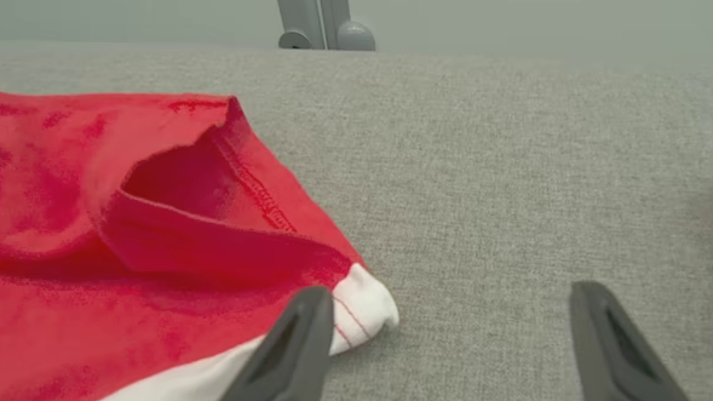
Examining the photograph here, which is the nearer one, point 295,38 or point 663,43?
point 663,43

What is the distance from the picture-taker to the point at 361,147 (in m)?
0.248

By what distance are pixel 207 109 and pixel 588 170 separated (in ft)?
0.473

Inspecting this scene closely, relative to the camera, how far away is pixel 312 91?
29.6 centimetres

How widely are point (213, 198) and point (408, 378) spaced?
93mm

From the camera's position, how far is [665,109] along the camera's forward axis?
0.258m

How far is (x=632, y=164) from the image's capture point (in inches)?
8.79

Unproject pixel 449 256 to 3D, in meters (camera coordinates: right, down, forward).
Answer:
(0.030, 0.018, 0.193)

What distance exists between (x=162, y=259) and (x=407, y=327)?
7.3 centimetres

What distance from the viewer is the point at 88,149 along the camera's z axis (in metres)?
0.202

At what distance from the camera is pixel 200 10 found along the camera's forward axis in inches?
26.18

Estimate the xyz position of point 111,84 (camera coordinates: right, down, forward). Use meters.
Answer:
(-0.119, -0.056, 0.316)

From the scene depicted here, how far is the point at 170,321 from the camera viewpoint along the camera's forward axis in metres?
0.179

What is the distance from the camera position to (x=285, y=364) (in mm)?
89

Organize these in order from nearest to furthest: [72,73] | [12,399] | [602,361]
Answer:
[602,361]
[12,399]
[72,73]

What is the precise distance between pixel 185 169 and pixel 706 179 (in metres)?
0.186

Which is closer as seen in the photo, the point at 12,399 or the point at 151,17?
the point at 12,399

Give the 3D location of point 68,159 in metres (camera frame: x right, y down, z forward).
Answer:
(-0.090, -0.012, 0.201)

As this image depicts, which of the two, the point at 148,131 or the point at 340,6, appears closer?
the point at 148,131

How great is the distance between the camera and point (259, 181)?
221 millimetres

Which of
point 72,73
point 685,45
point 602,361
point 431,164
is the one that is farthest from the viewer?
point 685,45

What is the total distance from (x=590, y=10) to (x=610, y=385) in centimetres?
55.9

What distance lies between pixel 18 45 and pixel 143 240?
0.264 m
